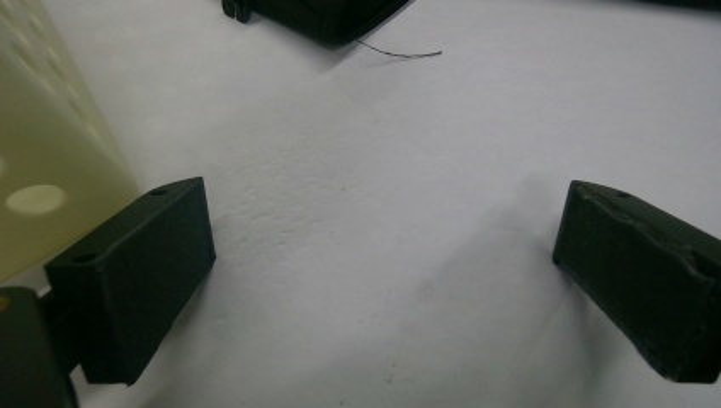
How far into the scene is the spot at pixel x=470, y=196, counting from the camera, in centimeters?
10.6 centimeters.
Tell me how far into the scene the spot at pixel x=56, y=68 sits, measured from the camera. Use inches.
3.6 inches.
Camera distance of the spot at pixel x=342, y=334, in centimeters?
9.0 centimeters.
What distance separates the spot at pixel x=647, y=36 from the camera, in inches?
5.4 inches.
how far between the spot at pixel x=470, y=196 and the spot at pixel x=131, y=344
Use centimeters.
8.7 centimeters.
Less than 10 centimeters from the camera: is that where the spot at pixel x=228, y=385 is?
Yep.
